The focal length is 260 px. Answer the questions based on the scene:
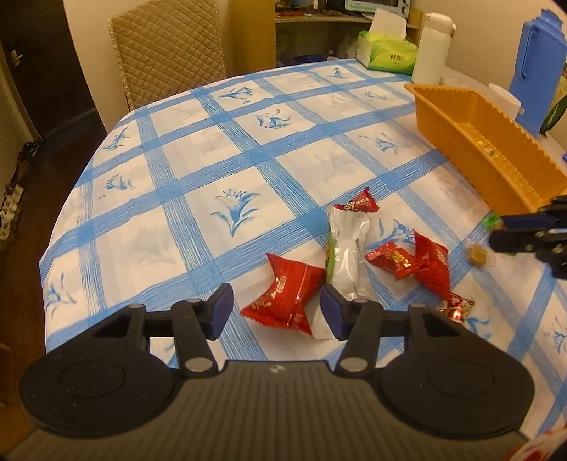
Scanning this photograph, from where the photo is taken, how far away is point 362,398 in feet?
0.154

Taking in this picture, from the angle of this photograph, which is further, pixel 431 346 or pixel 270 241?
pixel 270 241

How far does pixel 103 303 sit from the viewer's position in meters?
0.198

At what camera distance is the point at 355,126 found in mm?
352

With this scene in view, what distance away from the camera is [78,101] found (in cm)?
191.2

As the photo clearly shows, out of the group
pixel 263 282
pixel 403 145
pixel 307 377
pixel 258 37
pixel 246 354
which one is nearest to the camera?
pixel 307 377

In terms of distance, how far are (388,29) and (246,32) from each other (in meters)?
0.711

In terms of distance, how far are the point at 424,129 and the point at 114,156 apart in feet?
1.518

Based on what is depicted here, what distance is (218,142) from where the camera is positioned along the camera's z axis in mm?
330

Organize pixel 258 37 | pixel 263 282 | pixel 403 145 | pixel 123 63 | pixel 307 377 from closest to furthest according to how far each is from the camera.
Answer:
pixel 307 377 → pixel 263 282 → pixel 403 145 → pixel 123 63 → pixel 258 37

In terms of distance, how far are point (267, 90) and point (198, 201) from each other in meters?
0.272

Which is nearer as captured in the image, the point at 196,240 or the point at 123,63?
the point at 196,240

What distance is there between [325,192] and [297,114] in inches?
6.51

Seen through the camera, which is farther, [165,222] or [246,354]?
[165,222]

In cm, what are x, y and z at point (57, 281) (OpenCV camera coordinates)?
(-23.8, 6.2, 20.8)

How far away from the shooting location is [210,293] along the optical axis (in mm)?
207

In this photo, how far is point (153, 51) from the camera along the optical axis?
2.500 feet

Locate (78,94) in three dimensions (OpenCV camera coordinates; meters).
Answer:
(-2.003, -1.315, 1.850)

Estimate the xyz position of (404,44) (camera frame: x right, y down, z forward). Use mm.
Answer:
(302, -426, 461)

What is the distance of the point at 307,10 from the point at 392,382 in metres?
1.218

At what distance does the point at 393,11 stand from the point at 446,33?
934mm

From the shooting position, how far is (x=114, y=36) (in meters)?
0.630

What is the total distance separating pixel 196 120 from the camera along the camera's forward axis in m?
0.370
